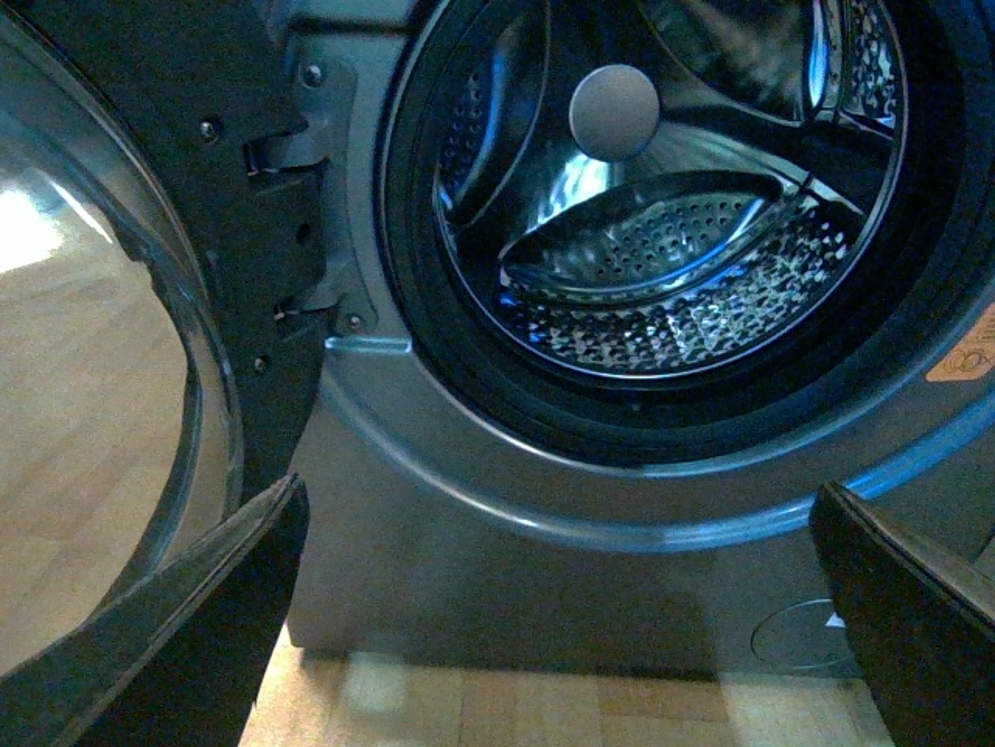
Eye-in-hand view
tell me up or down in the wrist image to point at the machine at pixel (513, 578)
down
How far should I advance the hand so its fingertips are level with the machine at pixel (513, 578), in mm? Number only.
289
